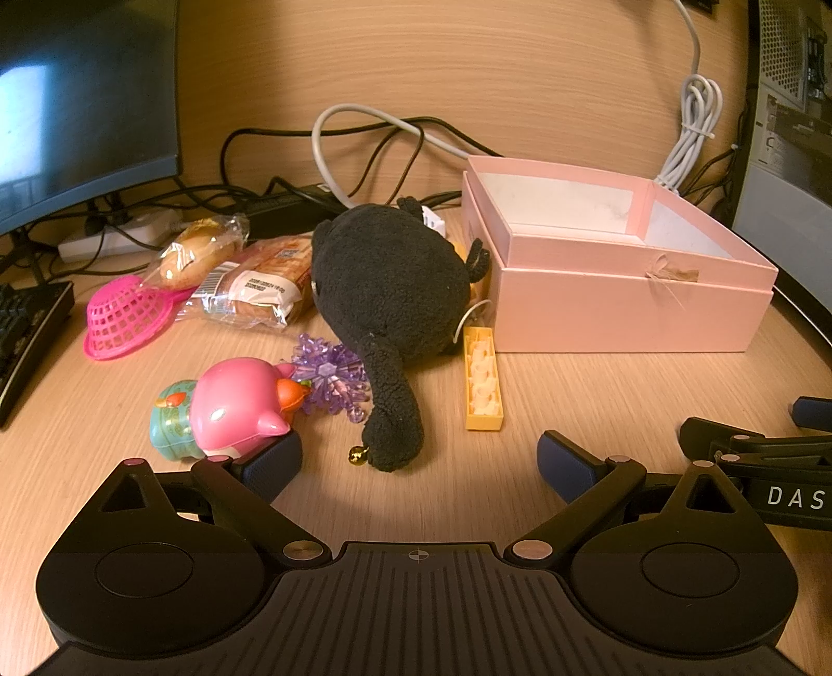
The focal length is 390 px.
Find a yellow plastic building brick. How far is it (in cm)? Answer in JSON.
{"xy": [484, 382], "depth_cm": 17.6}
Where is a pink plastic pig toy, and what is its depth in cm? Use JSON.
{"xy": [245, 406], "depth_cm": 12.7}
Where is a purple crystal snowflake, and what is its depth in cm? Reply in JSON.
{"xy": [330, 377], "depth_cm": 18.4}
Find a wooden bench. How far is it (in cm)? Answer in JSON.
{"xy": [598, 406], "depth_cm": 18.0}
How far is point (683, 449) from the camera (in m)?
0.15
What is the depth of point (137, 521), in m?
0.06
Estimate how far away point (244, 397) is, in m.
0.13
